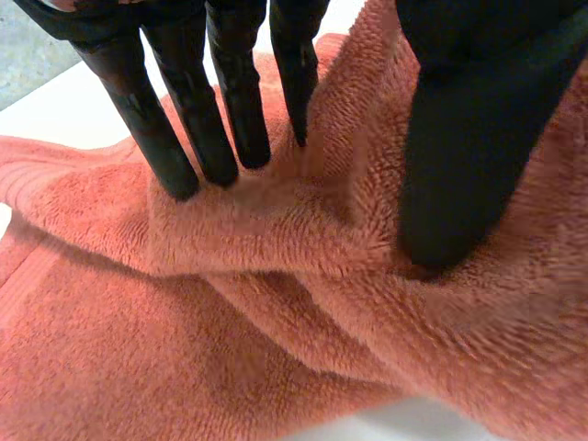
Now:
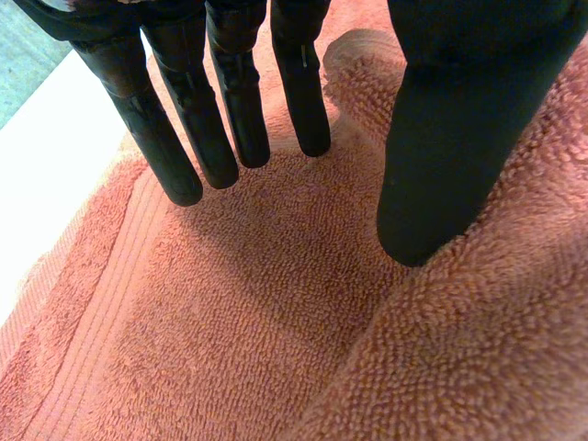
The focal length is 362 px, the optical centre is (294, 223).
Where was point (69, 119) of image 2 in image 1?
[99, 102]
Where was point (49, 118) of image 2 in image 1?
[78, 96]
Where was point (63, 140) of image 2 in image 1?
[89, 120]
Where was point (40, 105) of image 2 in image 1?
[72, 82]
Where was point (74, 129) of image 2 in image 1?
[103, 112]
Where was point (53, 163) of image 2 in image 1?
[73, 140]
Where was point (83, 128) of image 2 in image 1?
[111, 113]
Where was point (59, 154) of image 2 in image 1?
[81, 133]
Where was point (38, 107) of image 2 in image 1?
[69, 83]
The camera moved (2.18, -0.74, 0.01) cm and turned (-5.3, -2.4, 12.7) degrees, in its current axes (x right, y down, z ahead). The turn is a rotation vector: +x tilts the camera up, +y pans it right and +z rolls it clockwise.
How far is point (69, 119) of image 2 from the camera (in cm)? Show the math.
In image 1: (99, 102)
Lens distortion: small
Corrected for the turn = (99, 102) rotated by (5.3, 2.4, -12.7) degrees = (87, 112)
Shift in x = 87 - 69 = 18 px
Pixels from centre = 87 - 294 = -207 px
Depth = (focal length * move right - pixels from centre * move ahead) / shift = (362 * 2.18 - (-207) * 0.01) / 18 = (789.16 - (-2.07)) / 18 = 791.23 / 18 = 44.0 cm
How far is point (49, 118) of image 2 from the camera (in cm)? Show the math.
In image 1: (78, 96)
Lens distortion: small
Corrected for the turn = (78, 96) rotated by (5.3, 2.4, -12.7) degrees = (66, 111)
Shift in x = 66 - 49 = 17 px
Pixels from centre = 66 - 294 = -228 px
Depth = (focal length * move right - pixels from centre * move ahead) / shift = (362 * 2.18 - (-228) * 0.01) / 17 = (789.16 - (-2.28)) / 17 = 791.44 / 17 = 46.6 cm
